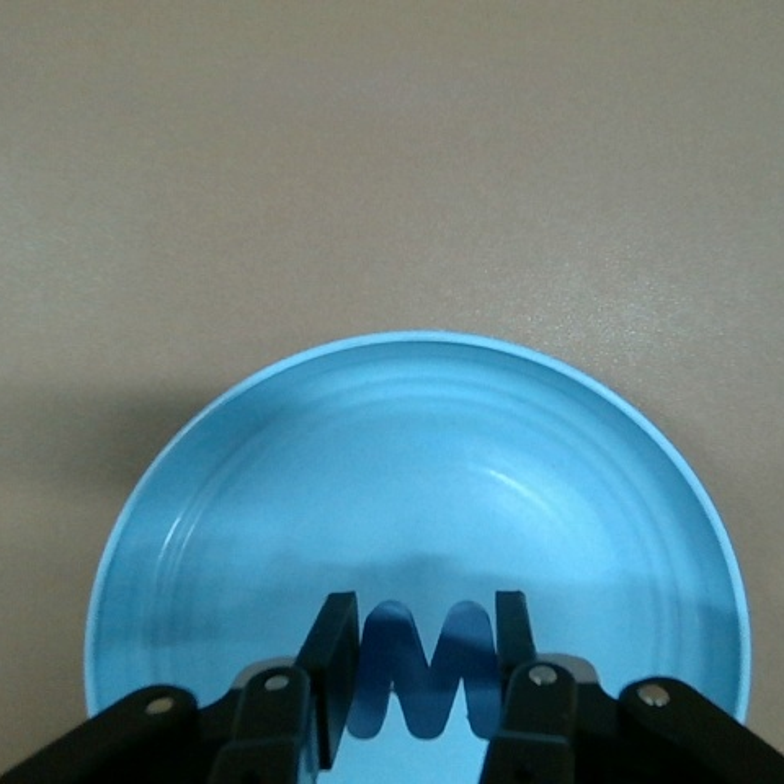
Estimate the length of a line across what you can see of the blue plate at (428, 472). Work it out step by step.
True span ≈ 17.7 cm
Opposite edges: (119, 520), (722, 526)
Span in pixels = √((722 − 119)² + (526 − 520)²) = 603 px
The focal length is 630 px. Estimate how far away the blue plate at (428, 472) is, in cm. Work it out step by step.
Distance from the camera = focal length × true span ÷ span in pixels = 630 × 17.7 ÷ 603 = 18.5 cm
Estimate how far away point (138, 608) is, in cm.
19.1
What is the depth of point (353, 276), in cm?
20.7
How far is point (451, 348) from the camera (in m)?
0.188
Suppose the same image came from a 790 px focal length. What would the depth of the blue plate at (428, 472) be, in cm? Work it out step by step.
Distance from the camera = focal length × true span ÷ span in pixels = 790 × 17.7 ÷ 603 = 23.2 cm
